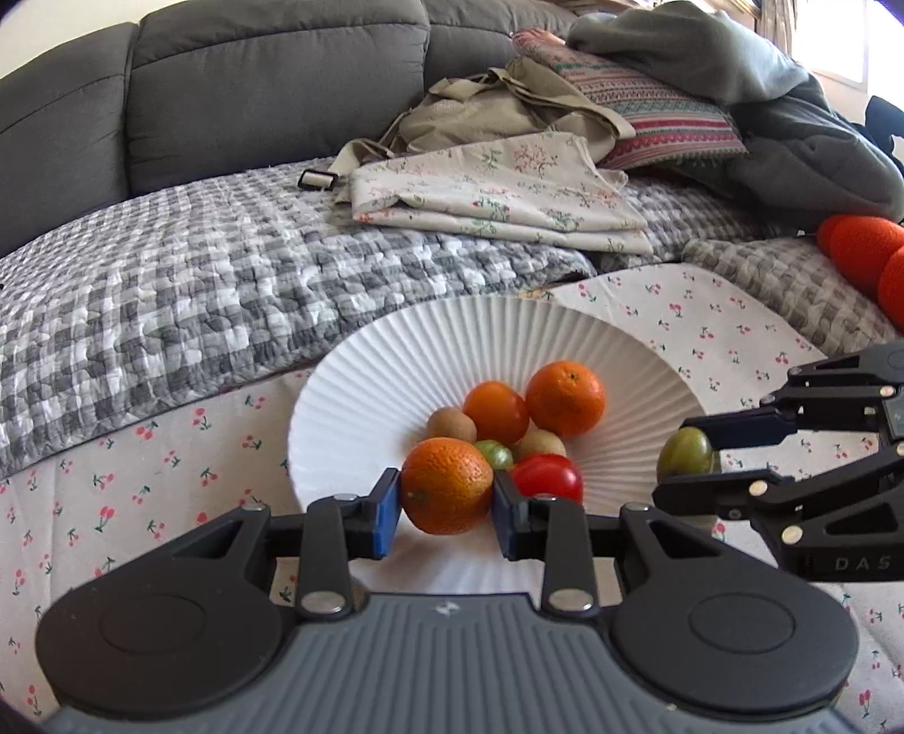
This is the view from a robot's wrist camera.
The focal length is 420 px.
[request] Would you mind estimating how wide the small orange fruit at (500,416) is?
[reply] 2.8 centimetres
